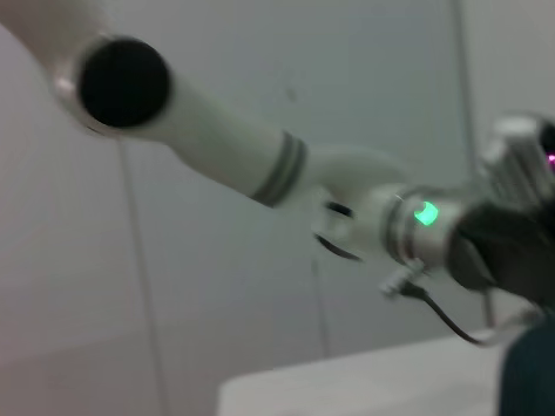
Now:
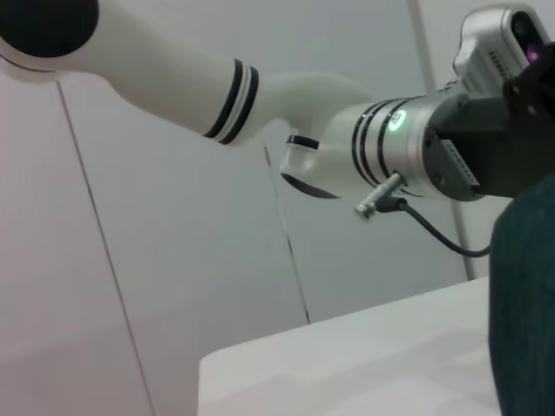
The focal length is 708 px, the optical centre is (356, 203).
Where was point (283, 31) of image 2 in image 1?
[328, 66]
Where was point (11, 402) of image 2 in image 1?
[35, 394]
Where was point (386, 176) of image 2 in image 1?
[411, 258]
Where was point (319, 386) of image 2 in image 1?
out of view
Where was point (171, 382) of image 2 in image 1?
[188, 391]
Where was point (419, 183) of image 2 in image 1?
[441, 270]
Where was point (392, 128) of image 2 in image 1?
[421, 218]
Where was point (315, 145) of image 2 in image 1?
[348, 213]
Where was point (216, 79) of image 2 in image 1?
[265, 149]
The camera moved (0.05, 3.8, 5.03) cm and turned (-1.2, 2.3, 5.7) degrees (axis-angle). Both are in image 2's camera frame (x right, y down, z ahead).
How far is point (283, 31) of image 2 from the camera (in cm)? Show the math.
In image 1: (328, 66)
Lens distortion: small
With the camera's turn undone = (328, 66) rotated by (1.2, -2.3, -5.7) degrees = (285, 55)
Parallax in y = 55 - 31 = 24 px
Pixels from centre = 55 - 203 = -148 px
Depth = (focal length * move down - pixels from centre * move ahead) / parallax = (708 * 3.8 - (-148) * 5.03) / 24 = (2690.4 - (-744.44)) / 24 = 3434.84 / 24 = 143.1 cm
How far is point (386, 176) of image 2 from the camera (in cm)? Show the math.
In image 1: (411, 258)
Lens distortion: small
With the camera's turn undone = (411, 258) rotated by (1.2, -2.3, -5.7) degrees = (387, 239)
Parallax in y = 239 - 176 = 63 px
Pixels from centre = 239 - 203 = 36 px
Depth = (focal length * move down - pixels from centre * move ahead) / parallax = (708 * 3.8 - 36 * 5.03) / 63 = (2690.4 - 181.08) / 63 = 2509.32 / 63 = 39.8 cm
